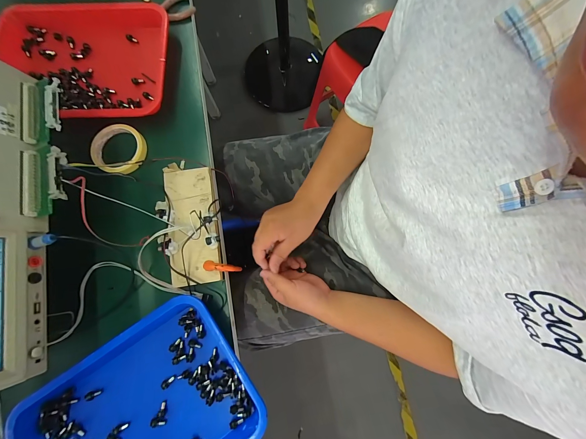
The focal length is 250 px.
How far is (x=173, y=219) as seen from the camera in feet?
1.408

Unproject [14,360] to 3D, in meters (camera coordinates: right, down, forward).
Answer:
(-0.327, 0.166, 0.293)

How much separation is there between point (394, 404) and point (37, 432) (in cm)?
128.2

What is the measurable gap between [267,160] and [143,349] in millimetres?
404

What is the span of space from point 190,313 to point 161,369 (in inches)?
3.73

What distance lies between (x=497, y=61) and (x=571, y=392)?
0.268m

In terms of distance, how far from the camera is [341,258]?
51.3cm

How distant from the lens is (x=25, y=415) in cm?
36.6

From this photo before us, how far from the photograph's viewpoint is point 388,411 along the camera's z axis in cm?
115.2

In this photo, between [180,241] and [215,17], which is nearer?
[180,241]

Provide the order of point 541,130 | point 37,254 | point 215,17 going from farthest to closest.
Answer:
1. point 215,17
2. point 37,254
3. point 541,130

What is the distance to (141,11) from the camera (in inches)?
19.02

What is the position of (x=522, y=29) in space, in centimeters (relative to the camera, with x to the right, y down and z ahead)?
(15.5, -12.9, 16.9)

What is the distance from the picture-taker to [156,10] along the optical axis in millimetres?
486

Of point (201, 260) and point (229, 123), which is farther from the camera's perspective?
point (229, 123)

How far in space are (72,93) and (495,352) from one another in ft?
2.534

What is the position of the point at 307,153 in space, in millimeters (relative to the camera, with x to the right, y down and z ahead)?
(31, -141, 530)

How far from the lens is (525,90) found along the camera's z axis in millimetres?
179

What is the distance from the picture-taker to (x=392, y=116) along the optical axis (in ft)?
0.966

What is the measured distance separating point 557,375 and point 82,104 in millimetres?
760

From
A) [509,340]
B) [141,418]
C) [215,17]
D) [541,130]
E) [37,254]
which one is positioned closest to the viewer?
[541,130]

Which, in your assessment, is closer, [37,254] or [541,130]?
[541,130]

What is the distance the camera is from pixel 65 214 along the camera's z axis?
1.113 ft
